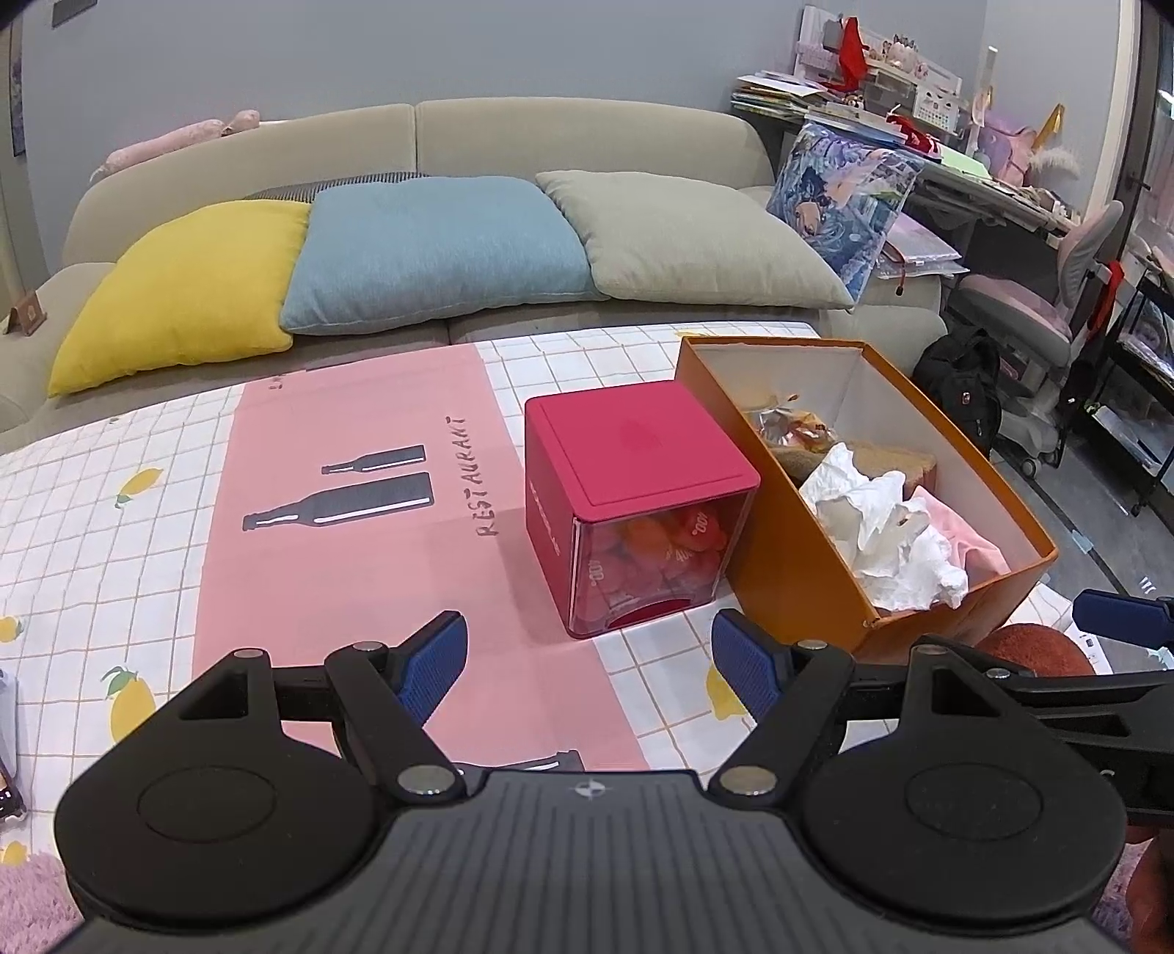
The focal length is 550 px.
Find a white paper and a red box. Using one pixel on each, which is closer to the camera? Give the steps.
White paper: pixel (882, 534), depth ~ 26.4 cm
Red box: pixel (637, 488), depth ~ 30.2 cm
Depths: 26.4 < 30.2
Closer: white paper
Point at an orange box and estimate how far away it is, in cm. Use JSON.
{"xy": [792, 584], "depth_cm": 32.0}
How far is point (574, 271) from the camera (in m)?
0.693
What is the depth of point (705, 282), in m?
0.715
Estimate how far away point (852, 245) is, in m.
0.854
